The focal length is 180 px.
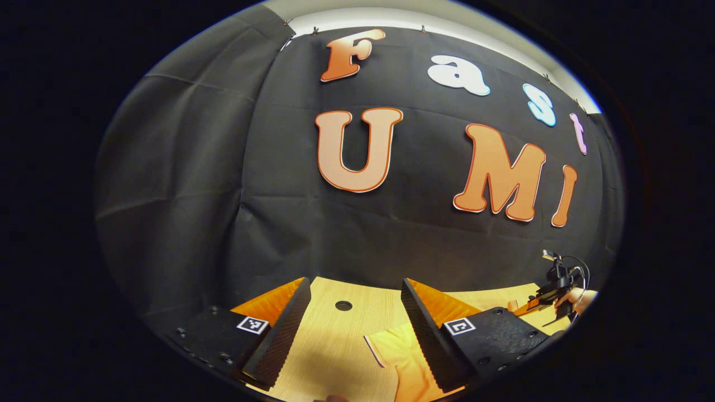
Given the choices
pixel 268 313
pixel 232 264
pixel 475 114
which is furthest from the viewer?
pixel 232 264

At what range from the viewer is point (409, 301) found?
11.8 centimetres

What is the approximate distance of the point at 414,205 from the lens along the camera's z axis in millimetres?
545

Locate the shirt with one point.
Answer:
(399, 352)

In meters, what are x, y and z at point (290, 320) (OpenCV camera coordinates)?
(-0.044, 0.086, 0.086)

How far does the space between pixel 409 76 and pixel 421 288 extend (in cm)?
69.1

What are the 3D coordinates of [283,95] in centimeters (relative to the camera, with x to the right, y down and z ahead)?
(-29.5, -48.7, 53.7)

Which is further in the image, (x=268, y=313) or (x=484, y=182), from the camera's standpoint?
(x=484, y=182)

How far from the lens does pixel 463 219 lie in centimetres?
51.0

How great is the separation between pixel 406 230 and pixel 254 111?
2.462 feet

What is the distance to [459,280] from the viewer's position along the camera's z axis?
0.577m

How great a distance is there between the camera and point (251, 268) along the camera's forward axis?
1.885 feet

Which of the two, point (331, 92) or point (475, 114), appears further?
point (331, 92)

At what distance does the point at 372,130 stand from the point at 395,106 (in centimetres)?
12.5

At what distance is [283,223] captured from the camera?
60.9 cm

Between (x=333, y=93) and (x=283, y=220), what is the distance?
0.572m

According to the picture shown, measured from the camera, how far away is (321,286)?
0.613m

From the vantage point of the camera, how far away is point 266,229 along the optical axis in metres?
0.597
